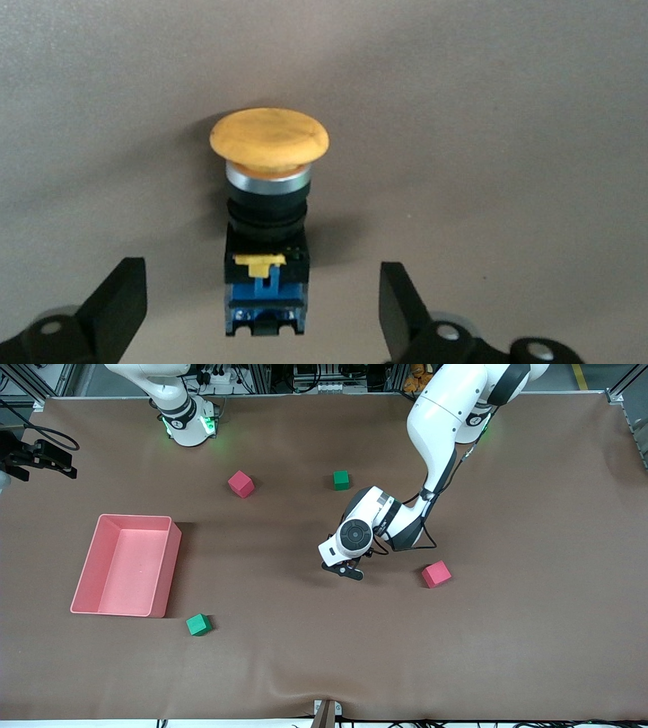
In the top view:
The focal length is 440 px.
[request] I'm trying to aim at the button @ x=267, y=210 — tell me the sideways and up/down shift. In cm, please. No need to be exact. Just the number. Count right and up as positive.
[reply] (0, 4)
